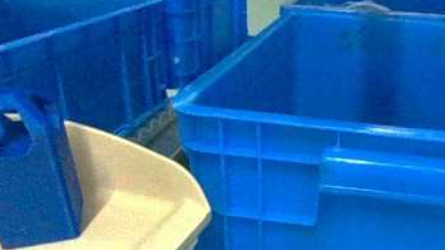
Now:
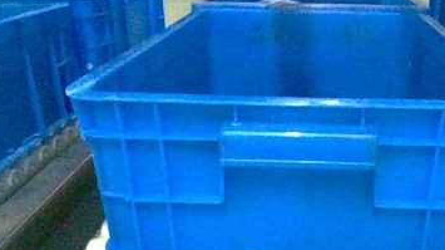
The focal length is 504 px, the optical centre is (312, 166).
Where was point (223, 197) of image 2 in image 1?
[316, 220]
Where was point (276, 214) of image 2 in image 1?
[367, 241]
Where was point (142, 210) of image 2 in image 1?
[233, 224]
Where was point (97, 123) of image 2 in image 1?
[198, 137]
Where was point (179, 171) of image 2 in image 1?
[275, 190]
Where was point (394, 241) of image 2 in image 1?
out of view
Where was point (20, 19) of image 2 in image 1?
[119, 15]
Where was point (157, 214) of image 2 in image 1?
[248, 229]
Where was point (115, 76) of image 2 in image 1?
[215, 87]
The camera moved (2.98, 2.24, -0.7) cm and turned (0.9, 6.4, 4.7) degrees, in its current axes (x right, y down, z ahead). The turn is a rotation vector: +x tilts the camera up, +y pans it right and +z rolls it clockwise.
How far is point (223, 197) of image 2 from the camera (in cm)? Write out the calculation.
Same point in image 1: (316, 220)
Lens distortion: small
Without the rotation = (316, 220) rotated by (-0.9, -6.4, -4.7) degrees = (264, 230)
Parallax in x = 264 − 223 = 41 px
Pixels from centre = 264 − 312 = -48 px
Depth = (focal length × move right − pixels from centre × move ahead) ÷ parallax = (504 × 2.98 − (-48) × (-0.7)) ÷ 41 = (1501.92 − 33.6) ÷ 41 = 1468.32 ÷ 41 = 35.8 cm
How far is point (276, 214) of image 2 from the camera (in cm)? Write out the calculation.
Same point in image 1: (367, 241)
Lens distortion: small
Without the rotation = (367, 241) rotated by (-0.9, -6.4, -4.7) degrees = (317, 246)
Parallax in x = 317 − 276 = 41 px
Pixels from centre = 317 − 312 = 5 px
Depth = (focal length × move right − pixels from centre × move ahead) ÷ parallax = (504 × 2.98 − 5 × (-0.7)) ÷ 41 = (1501.92 − (-3.5)) ÷ 41 = 1505.42 ÷ 41 = 36.7 cm
